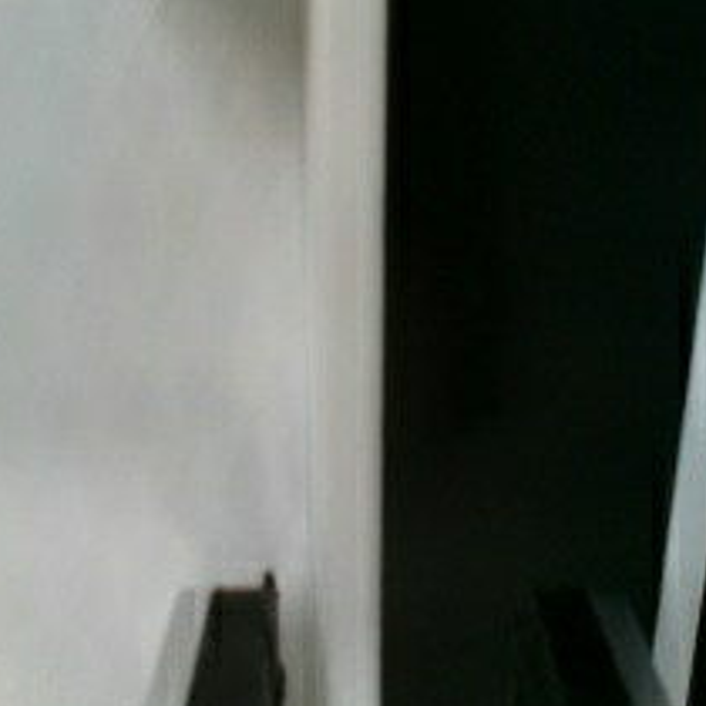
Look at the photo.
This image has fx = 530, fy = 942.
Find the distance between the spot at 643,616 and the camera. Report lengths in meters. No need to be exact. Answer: approximately 0.12m
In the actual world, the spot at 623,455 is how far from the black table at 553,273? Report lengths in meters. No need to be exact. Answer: approximately 0.03m
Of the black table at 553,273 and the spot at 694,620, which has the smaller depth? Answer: the black table at 553,273
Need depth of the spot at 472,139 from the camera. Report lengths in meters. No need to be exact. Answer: approximately 0.09m
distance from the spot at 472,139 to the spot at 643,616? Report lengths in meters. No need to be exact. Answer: approximately 0.07m
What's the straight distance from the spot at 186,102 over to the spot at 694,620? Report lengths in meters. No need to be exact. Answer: approximately 0.12m
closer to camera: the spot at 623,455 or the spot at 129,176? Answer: the spot at 129,176
